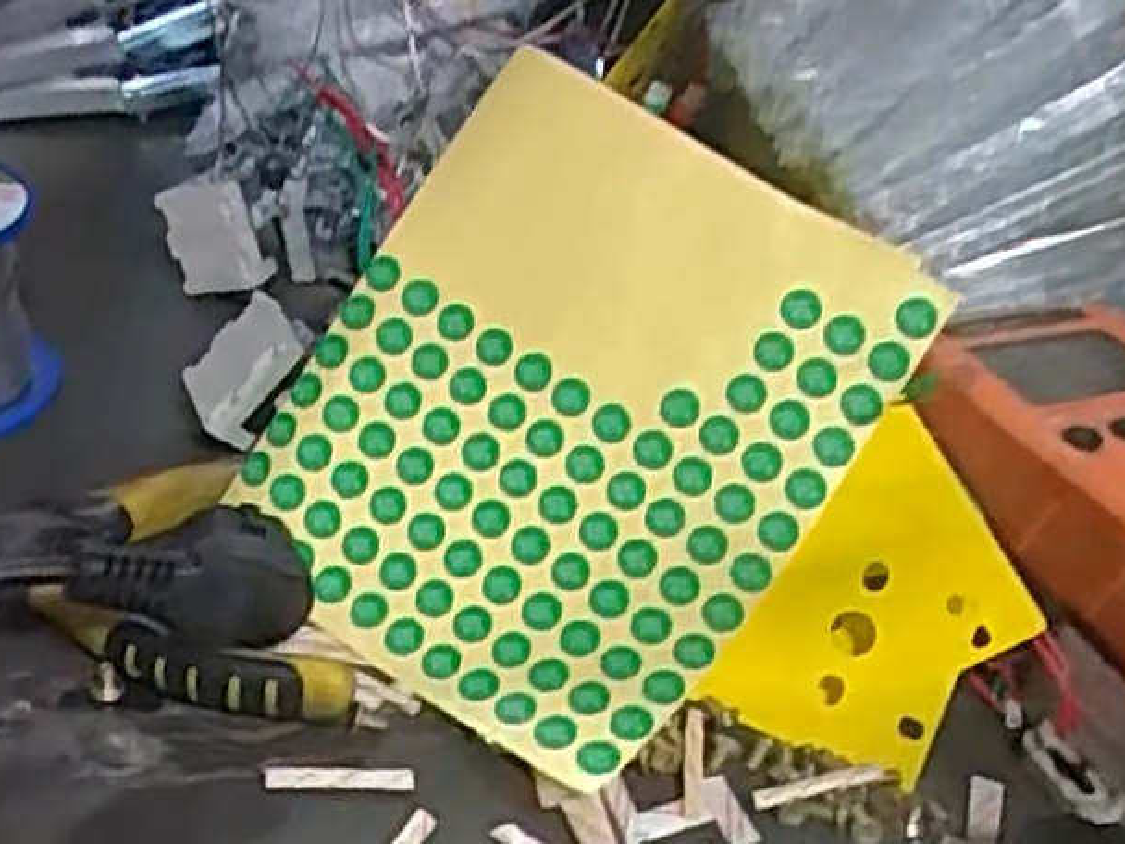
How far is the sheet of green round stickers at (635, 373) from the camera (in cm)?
35.1
